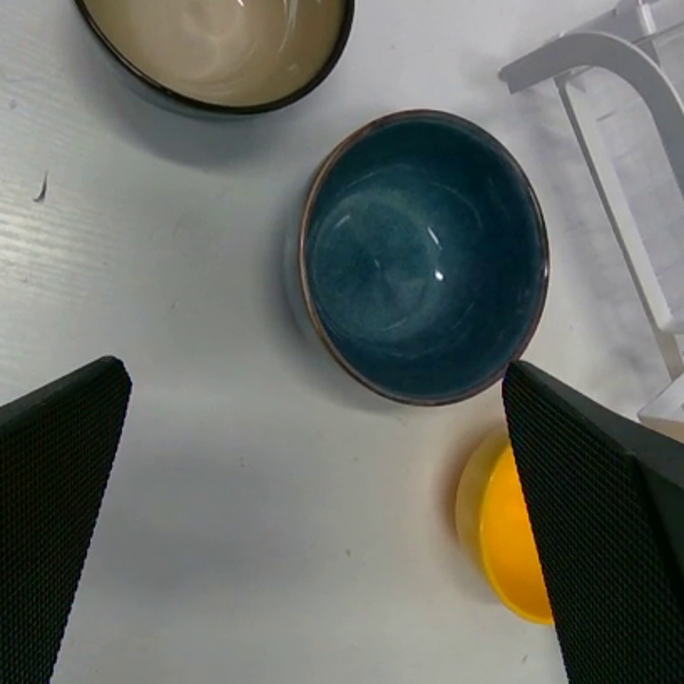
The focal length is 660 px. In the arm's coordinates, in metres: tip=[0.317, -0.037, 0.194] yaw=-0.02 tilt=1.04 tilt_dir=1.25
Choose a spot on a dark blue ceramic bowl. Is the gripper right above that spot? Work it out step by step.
Dark blue ceramic bowl: at (425, 258)
Where the gripper would land: (155, 357)
Error right in the image ≈ 0.148 m
Error up in the image ≈ 0.057 m
Image right, in the arm's axes = (cos(yaw), sin(yaw)) = (cos(-0.02), sin(-0.02)) = (1.000, -0.020)
Image up, in the arm's axes = (-sin(yaw), cos(yaw)) = (0.020, 1.000)
Move = error right × image right + error up × image up = 0.148 × (1.000, -0.020) + 0.057 × (0.020, 1.000) = (0.149, 0.054) m
Goal = tip + move = (0.317, -0.037) + (0.149, 0.054) = (0.466, 0.017) m
Length of the move = √(0.149² + 0.054²) = 0.158 m
Lined up (within 0.02 m)? 0.158 ≥ 0.02, so no
